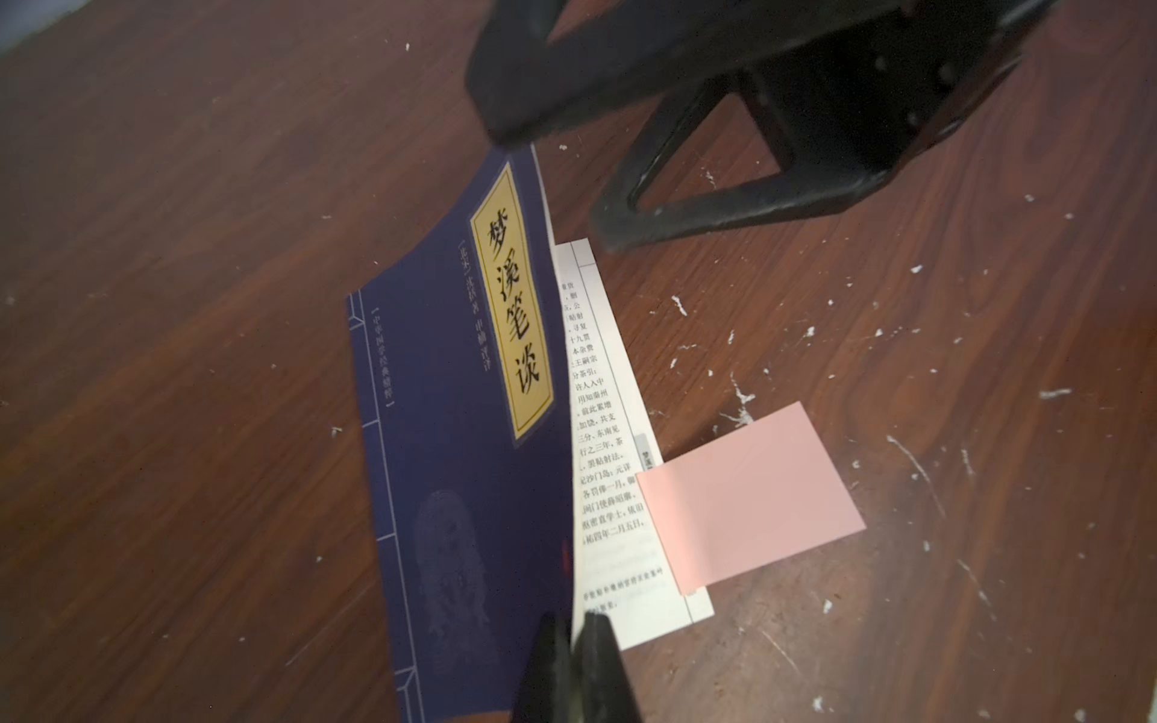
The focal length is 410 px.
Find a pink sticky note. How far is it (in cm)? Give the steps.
Position in the image: (749, 500)
Edge pixels: (657, 531), (833, 464)
Span in the image = √((833 - 657)² + (531 - 464)²) = 188 px
Real span ≈ 8.9 cm
Depth = focal length · real span / span in the image = 410 · 8.9 / 188 = 19.4 cm
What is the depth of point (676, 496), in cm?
18.5
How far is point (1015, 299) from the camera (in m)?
0.222
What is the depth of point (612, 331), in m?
0.209
